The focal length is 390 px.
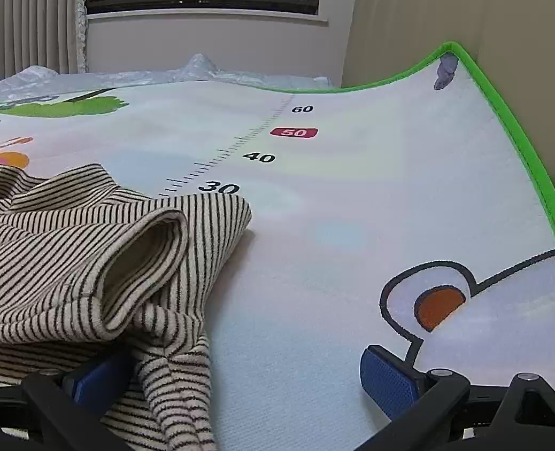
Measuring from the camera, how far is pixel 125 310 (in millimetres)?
117

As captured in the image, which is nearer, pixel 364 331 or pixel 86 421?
pixel 86 421

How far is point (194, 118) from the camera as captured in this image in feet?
1.662

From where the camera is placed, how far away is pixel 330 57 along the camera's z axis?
1.899 m

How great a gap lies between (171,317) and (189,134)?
0.346 meters

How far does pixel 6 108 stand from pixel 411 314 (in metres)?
0.755

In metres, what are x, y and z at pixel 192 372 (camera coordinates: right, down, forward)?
(-0.029, 0.051, 0.128)

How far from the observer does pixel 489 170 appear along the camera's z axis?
0.259 meters

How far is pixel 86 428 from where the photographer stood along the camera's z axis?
6.0cm

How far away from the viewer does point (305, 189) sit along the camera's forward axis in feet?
1.057

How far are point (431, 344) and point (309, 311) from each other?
0.203 feet

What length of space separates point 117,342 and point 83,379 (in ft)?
0.129

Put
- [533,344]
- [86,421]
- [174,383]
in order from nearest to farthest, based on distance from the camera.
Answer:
[86,421] → [174,383] → [533,344]

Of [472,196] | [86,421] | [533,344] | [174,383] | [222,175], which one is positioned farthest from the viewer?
[222,175]

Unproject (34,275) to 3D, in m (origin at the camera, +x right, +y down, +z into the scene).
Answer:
(-0.088, 0.017, 0.124)

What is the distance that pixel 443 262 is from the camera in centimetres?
22.5

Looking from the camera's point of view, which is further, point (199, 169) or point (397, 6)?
point (397, 6)

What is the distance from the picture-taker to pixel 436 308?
19.4cm

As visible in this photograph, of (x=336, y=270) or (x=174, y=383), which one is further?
(x=336, y=270)

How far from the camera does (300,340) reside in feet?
0.563

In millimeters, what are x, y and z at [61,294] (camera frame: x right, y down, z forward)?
(-66, 21, 108)

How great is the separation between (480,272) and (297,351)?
11.7cm

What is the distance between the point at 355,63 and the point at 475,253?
0.873 m
